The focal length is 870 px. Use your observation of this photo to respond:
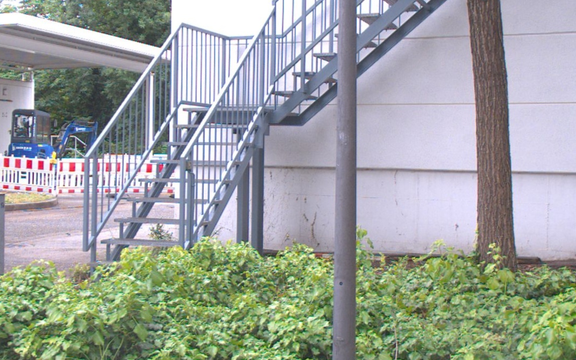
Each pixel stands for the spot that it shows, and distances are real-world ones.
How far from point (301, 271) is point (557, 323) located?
3.42 meters

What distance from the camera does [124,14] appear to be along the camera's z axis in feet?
122

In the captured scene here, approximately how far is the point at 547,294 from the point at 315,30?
593 centimetres

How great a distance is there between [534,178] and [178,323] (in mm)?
6266

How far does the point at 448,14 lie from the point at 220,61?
298 cm

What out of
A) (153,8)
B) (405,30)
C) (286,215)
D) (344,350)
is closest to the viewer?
(344,350)

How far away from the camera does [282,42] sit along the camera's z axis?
11034mm

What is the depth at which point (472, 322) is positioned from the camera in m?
5.04

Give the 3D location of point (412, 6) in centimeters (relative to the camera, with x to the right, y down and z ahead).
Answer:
(145, -194, 1016)

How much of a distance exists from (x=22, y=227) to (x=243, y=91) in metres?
6.10

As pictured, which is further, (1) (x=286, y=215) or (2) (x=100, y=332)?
(1) (x=286, y=215)

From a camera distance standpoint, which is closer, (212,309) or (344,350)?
(344,350)

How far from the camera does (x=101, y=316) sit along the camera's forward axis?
461 centimetres

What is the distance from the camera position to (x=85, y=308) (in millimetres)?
4597

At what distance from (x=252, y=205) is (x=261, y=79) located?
1.55 meters

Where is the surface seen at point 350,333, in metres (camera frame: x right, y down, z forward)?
(0.34, 0.80, 4.74)

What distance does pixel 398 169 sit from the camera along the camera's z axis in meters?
10.6

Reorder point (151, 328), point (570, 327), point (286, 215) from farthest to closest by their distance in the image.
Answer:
point (286, 215)
point (151, 328)
point (570, 327)

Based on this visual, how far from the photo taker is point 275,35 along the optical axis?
979 cm

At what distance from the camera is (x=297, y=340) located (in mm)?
4528

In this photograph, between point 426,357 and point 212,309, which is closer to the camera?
point 426,357

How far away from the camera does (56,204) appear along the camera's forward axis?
847 inches

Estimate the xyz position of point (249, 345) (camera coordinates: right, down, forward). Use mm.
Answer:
(-211, 863, 4738)
